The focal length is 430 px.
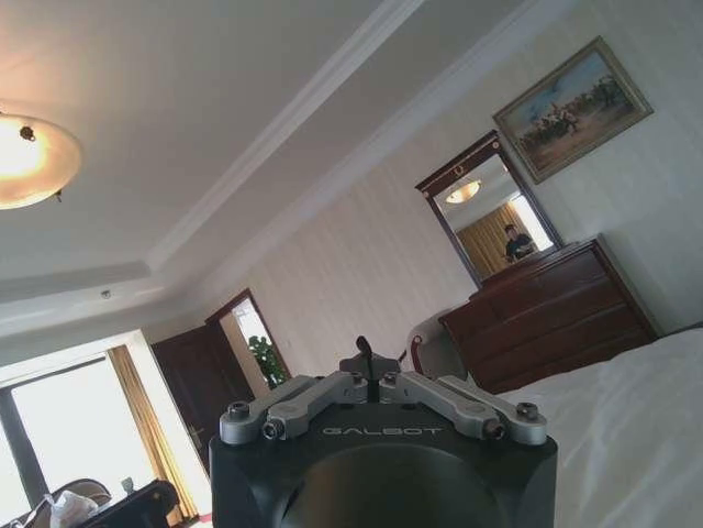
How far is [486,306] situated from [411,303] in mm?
870

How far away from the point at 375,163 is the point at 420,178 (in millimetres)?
445

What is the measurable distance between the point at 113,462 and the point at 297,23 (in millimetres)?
4875

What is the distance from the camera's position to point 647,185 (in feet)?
8.92

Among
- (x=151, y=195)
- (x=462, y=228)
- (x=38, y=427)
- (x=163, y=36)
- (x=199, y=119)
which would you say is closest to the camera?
(x=163, y=36)

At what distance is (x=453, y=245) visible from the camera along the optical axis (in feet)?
11.25

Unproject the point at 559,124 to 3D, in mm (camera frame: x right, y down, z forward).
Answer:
(1459, -975, 2937)

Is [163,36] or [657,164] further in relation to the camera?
[657,164]

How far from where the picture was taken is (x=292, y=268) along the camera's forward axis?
4.42 metres

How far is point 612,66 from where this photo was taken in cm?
273.5

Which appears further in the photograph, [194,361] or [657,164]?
[194,361]

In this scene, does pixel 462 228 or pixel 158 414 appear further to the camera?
pixel 158 414

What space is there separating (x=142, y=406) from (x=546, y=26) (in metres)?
5.35

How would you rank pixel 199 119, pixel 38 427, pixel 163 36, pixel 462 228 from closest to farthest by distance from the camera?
pixel 163 36, pixel 199 119, pixel 462 228, pixel 38 427

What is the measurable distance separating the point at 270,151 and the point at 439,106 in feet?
4.51

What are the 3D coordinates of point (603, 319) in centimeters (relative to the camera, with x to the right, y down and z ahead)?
(154.1, 31.6, 257.0)

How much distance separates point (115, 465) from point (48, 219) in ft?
10.85

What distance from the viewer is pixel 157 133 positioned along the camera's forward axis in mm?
2470

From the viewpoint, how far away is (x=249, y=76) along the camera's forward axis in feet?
7.93

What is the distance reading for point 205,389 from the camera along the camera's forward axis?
4864mm

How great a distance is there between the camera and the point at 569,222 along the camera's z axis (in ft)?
9.81

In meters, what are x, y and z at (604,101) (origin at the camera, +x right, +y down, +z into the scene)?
(1.677, -1.076, 2.783)

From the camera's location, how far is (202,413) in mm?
4704
